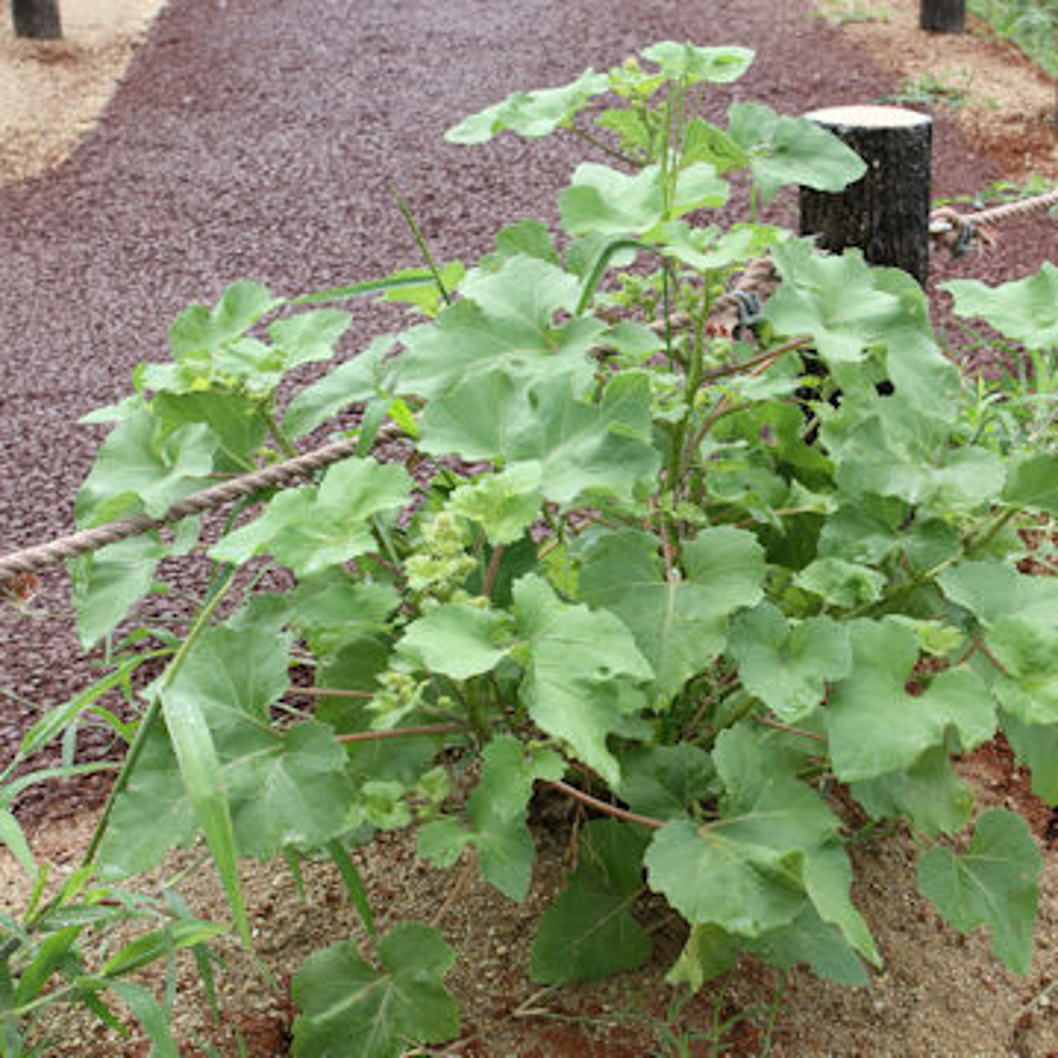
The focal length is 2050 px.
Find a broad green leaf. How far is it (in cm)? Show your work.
Location: (551, 433)
Opposite edges: (424, 415), (656, 454)
Apparent size = √((656 - 424)² + (454 - 415)²) = 235 px
True size ≈ 17.9 cm
Distance = focal length · true size / apparent size = 2050 · 17.9 / 235 = 156.1 cm
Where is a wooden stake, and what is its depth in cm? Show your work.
Location: (880, 189)
Opposite edges: (877, 107), (877, 263)
Apparent size = 263 - 107 = 156 px
True size ≈ 15.9 cm
Distance = focal length · true size / apparent size = 2050 · 15.9 / 156 = 208.9 cm
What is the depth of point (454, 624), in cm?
146.7
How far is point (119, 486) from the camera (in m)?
1.611
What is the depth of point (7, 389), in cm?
289.5
